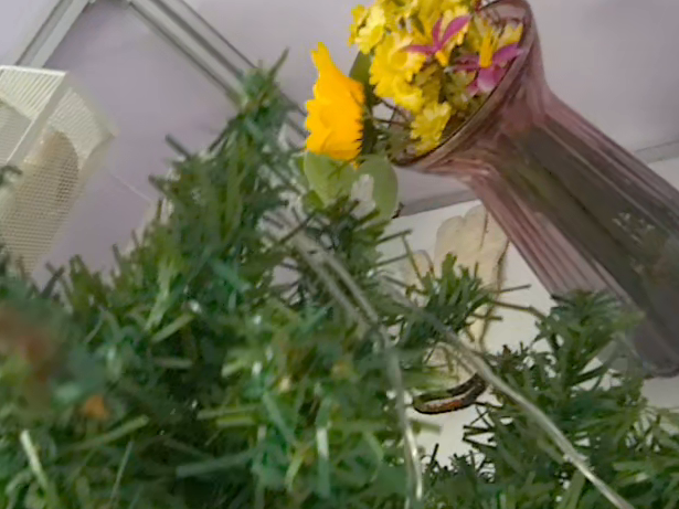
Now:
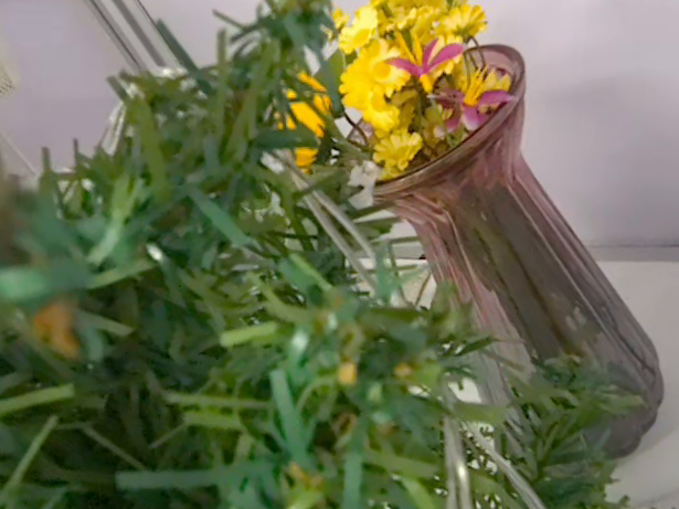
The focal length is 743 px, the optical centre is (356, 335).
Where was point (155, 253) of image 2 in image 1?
[194, 306]
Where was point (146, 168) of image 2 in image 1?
[177, 248]
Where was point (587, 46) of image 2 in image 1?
out of view
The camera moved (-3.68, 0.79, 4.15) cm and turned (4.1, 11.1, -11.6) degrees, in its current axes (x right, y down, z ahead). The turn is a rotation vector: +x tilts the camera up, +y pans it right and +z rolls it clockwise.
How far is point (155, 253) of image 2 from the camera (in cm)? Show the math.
Match in image 1: (194, 306)
Lens distortion: small
With the camera's turn undone = (194, 306) rotated by (-4.1, -11.1, 11.6) degrees = (40, 310)
Disparity in x = 40 − 155 = -115 px
Pixels from centre = 40 − 356 = -316 px
Depth = (focal length × move right − pixels from centre × move ahead) ÷ disparity = (743 × (-3.68) − (-316) × 4.15) ÷ (-115) = (-2734.24 − (-1311.4)) ÷ (-115) = -1422.84 ÷ (-115) = 12.4 cm
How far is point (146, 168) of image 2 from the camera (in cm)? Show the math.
Match in image 1: (177, 248)
Lens distortion: small, but non-square pixels can throw off triangulation
Estimated depth ≈ 12.4 cm
